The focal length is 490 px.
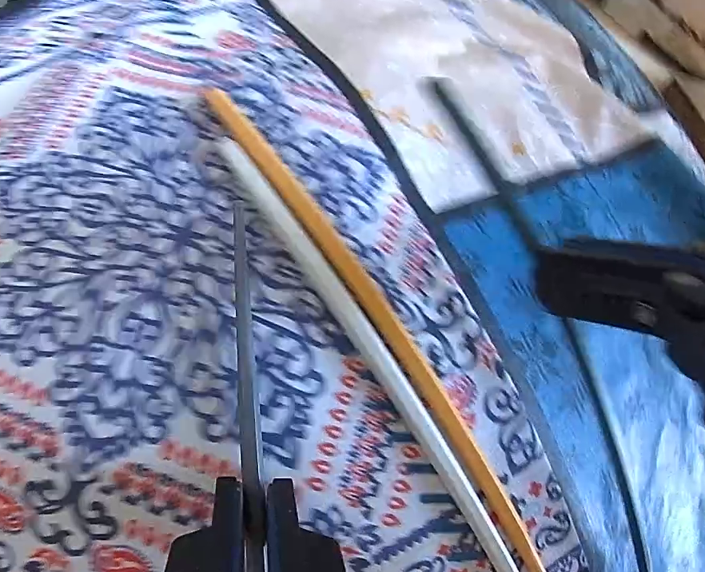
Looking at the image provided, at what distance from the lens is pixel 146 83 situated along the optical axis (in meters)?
0.165

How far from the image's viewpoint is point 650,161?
21.5 centimetres

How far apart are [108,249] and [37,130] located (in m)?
0.062

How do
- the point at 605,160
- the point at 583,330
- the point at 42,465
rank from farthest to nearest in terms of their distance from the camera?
the point at 605,160, the point at 583,330, the point at 42,465

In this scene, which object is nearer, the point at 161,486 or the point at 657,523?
the point at 161,486

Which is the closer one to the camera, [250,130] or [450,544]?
[450,544]

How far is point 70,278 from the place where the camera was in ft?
0.420

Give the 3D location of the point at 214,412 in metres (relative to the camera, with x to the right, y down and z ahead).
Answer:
(-0.036, 0.033, 0.124)

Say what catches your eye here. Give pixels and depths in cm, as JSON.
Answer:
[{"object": "orange chopstick", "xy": [388, 339], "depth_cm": 14.2}, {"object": "thin grey chopstick", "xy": [248, 352], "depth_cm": 12.5}]

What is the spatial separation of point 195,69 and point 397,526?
17.4 cm

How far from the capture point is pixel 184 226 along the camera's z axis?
143 mm

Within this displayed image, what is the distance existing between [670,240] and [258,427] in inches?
8.26

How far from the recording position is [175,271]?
0.449 feet

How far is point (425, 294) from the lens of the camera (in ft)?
0.508

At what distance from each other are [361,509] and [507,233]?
0.108 meters

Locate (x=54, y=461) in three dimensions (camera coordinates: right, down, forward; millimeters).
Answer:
(-78, 45, 107)

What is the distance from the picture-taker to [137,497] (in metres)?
0.109

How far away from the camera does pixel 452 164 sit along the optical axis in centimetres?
17.9
